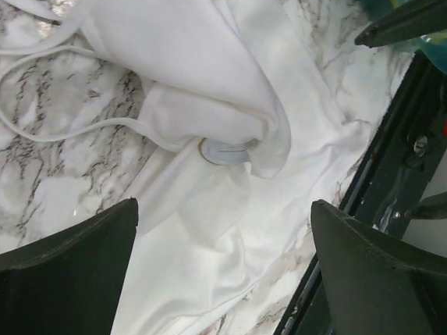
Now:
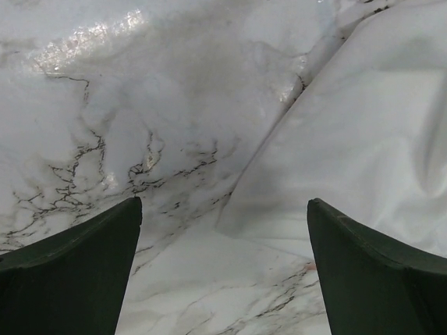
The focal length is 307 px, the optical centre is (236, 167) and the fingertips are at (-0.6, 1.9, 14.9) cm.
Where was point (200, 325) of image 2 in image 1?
out of view
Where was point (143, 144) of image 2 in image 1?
out of view
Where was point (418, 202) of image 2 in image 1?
[225, 261]
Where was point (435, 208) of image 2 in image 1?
[235, 261]
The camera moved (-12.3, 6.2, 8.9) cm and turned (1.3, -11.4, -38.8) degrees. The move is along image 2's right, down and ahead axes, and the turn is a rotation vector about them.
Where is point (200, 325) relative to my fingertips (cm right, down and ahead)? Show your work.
In image 1: out of view, so can't triangulate
Depth ~ 21.1 cm
Right of the camera = (x - centre x) * depth / focal length = (200 - 236) * 21.1 / 307 = -2.5 cm
Down from the camera = (y - centre y) * depth / focal length = (325 - 167) * 21.1 / 307 = 10.9 cm
From the fingertips = (right, down, depth) - fingertips = (-2.5, 10.9, 21.1) - (-0.6, 1.9, 14.9) = (-1.9, 9.0, 6.2) cm
Between the fingers? no
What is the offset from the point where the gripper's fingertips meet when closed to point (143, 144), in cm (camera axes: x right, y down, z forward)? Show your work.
In image 1: out of view, so can't triangulate
Depth ~ 15.1 cm
Right of the camera = (x - centre x) * depth / focal length = (143 - 236) * 15.1 / 307 = -4.6 cm
Down from the camera = (y - centre y) * depth / focal length = (144 - 167) * 15.1 / 307 = -1.1 cm
From the fingertips = (right, down, depth) - fingertips = (-4.6, -1.1, 15.1) - (-0.6, 1.9, 14.9) = (-4.0, -3.0, 0.2) cm
Between the fingers? no
